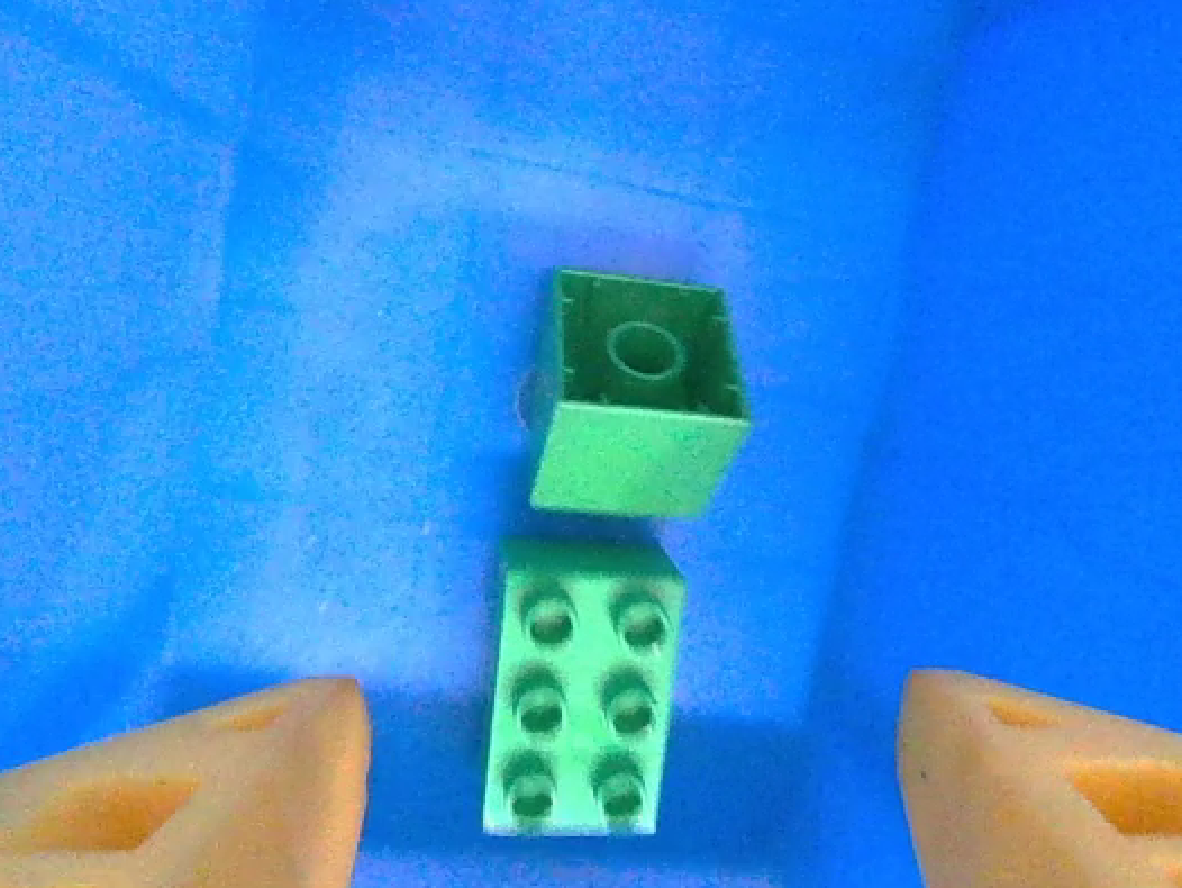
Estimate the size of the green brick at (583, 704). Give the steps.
Real span: about 5.1 cm
Edge pixels: (573, 832), (596, 545)
Span in pixels = sqrt((596 - 573)^2 + (832 - 545)^2) = 288 px
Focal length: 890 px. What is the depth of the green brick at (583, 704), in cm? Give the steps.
Depth = focal length * real span / span in pixels = 890 * 5.1 / 288 = 15.8 cm
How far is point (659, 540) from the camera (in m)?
0.172
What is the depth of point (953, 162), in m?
0.166
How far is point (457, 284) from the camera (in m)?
0.159
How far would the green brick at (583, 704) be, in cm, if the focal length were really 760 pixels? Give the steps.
Depth = focal length * real span / span in pixels = 760 * 5.1 / 288 = 13.5 cm
